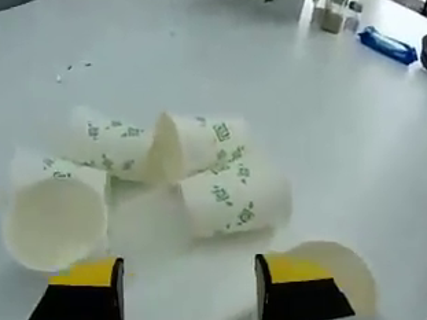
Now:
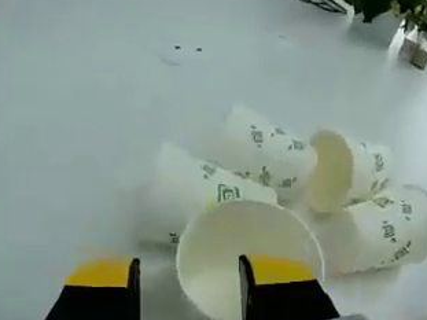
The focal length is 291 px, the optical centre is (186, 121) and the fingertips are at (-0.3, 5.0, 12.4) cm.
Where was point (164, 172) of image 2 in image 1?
[15, 172]
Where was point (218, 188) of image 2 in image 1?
[54, 176]
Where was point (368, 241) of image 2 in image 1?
[198, 206]
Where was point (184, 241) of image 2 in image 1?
[7, 219]
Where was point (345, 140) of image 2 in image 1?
[172, 118]
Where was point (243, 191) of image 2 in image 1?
[75, 175]
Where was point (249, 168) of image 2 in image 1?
[92, 158]
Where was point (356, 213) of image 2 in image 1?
[187, 182]
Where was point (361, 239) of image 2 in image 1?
[190, 206]
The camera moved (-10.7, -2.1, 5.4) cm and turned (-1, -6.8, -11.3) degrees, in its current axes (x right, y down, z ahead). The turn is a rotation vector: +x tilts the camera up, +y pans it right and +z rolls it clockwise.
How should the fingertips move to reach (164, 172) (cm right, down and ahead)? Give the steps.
In image 1: (15, 172)
Lens distortion: too large to triangulate
Estimated depth ≈ 17.4 cm
Right of the camera = (x − centre x) × depth ÷ focal length = (164 − 186) × 17.4 ÷ 291 = -1.3 cm
Down from the camera = (y − centre y) × depth ÷ focal length = (172 − 121) × 17.4 ÷ 291 = 3.0 cm
Offset = (right, down, depth) − fingertips = (-1.3, 3.0, 17.4) − (-0.3, 5.0, 12.4) = (-1.0, -2.0, 5.0) cm
If I closed now, would that point be between the fingertips? no
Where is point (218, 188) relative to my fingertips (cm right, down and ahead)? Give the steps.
In image 1: (54, 176)
Lens distortion: too large to triangulate
Estimated depth ≈ 17.7 cm
Right of the camera = (x − centre x) × depth ÷ focal length = (218 − 186) × 17.7 ÷ 291 = 1.9 cm
Down from the camera = (y − centre y) × depth ÷ focal length = (188 − 121) × 17.7 ÷ 291 = 4.1 cm
Offset = (right, down, depth) − fingertips = (1.9, 4.1, 17.7) − (-0.3, 5.0, 12.4) = (2.2, -0.9, 5.3) cm
If I closed now, would that point be between the fingertips? no
